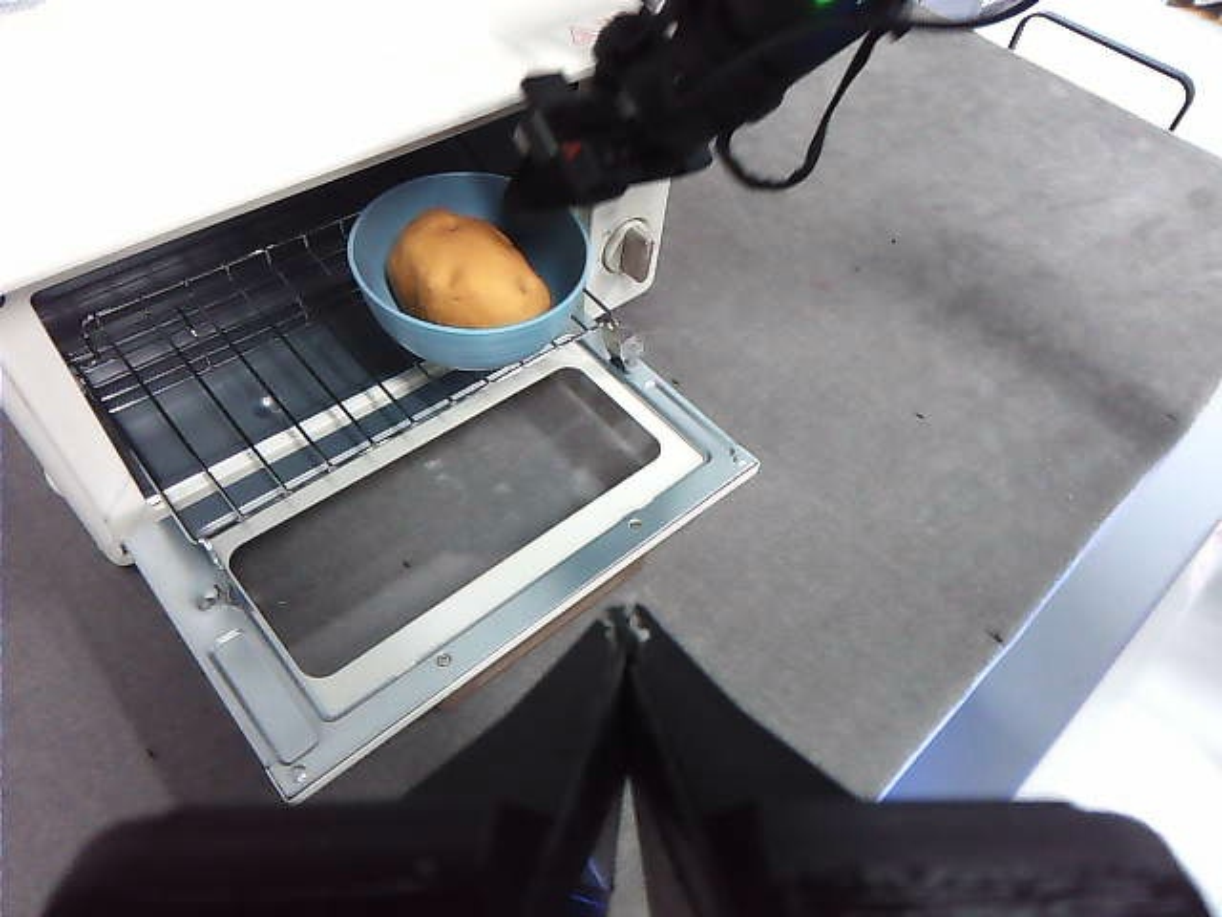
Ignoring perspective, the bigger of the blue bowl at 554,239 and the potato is the blue bowl.
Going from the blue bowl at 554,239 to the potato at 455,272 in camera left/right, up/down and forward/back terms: 0.046 metres left, 0.028 metres down and 0.046 metres back.
